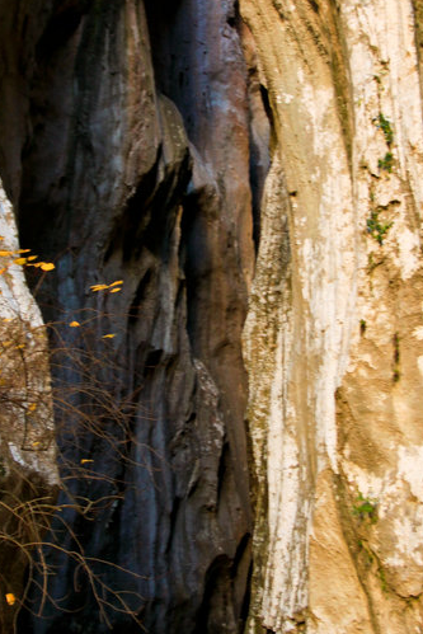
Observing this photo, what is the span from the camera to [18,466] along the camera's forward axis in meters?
5.19

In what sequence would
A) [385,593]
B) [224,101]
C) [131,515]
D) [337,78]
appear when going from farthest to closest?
[224,101], [131,515], [337,78], [385,593]

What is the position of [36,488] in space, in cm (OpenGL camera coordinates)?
(-100, -97, -533)

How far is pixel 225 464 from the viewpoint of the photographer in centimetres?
1338

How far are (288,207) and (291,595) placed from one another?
3238 mm

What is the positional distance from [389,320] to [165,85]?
30.0 ft

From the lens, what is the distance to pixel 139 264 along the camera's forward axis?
41.2 feet

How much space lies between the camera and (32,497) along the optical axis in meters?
5.29

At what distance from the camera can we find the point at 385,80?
7.33 metres

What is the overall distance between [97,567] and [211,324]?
4.11 metres

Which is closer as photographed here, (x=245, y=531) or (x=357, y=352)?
(x=357, y=352)

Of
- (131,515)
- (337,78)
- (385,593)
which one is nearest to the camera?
(385,593)

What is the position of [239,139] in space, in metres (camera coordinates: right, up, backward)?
(0.45, 2.89, -15.17)

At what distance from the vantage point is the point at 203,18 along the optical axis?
604 inches

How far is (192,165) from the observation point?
45.5 ft

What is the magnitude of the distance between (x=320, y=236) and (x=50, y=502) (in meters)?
3.54

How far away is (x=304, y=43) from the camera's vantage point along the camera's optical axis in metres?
8.27

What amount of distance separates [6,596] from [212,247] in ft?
31.2

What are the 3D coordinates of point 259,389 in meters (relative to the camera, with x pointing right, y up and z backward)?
(0.45, -0.68, -8.85)

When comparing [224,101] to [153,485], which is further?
[224,101]

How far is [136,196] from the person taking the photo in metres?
12.4

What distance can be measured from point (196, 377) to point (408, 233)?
21.5 ft
